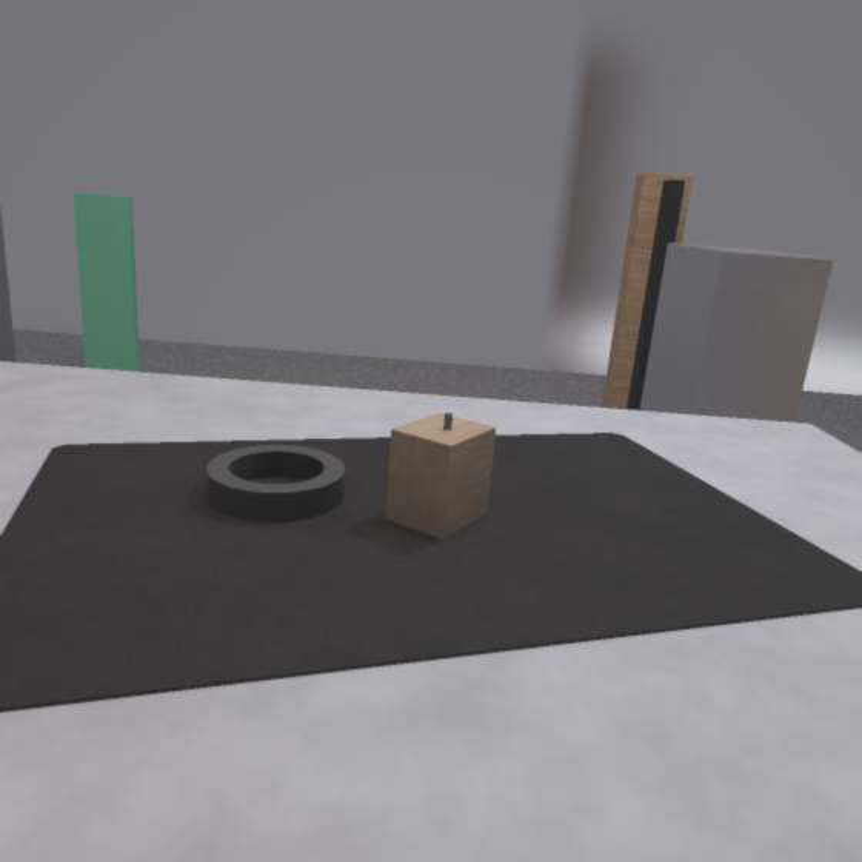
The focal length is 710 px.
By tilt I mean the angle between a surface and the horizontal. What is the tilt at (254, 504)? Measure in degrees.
90

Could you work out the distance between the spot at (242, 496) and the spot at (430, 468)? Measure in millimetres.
141

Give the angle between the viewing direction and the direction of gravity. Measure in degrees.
73

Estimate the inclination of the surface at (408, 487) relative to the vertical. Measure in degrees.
0

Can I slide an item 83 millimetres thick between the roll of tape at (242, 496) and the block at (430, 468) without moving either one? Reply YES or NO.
NO

